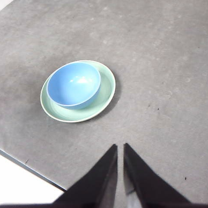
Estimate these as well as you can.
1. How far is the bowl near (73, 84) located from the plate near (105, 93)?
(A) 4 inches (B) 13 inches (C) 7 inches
A
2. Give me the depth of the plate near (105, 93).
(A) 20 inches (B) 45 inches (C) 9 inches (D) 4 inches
A
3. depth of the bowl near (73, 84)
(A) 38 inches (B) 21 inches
B
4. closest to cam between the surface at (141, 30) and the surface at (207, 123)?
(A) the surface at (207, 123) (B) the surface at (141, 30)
A
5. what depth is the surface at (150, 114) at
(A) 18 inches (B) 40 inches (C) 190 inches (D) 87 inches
A
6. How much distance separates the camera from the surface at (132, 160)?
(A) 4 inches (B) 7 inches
A
